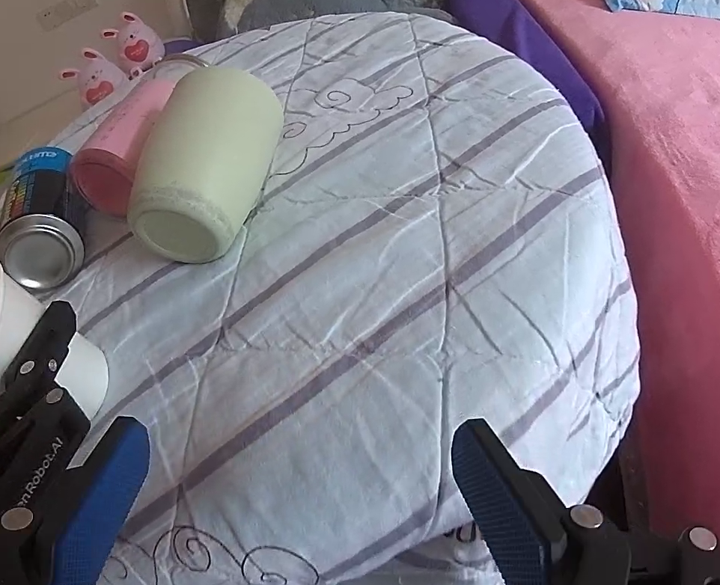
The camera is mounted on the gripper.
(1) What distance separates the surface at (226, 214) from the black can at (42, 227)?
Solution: Looks like 12.7 centimetres.
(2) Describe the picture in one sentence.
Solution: A robot gripper reaches over a round surface with a striped, quilted white cover, with several cylindrical containers and two pink bunny figures toward the left.
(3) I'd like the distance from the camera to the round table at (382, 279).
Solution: Close to 21.0 centimetres.
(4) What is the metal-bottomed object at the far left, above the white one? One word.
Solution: can
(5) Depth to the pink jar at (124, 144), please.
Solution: It's about 25.4 centimetres away.
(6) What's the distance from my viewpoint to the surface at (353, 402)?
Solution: 17.6 centimetres.
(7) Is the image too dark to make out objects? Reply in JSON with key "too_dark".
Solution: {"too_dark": false}
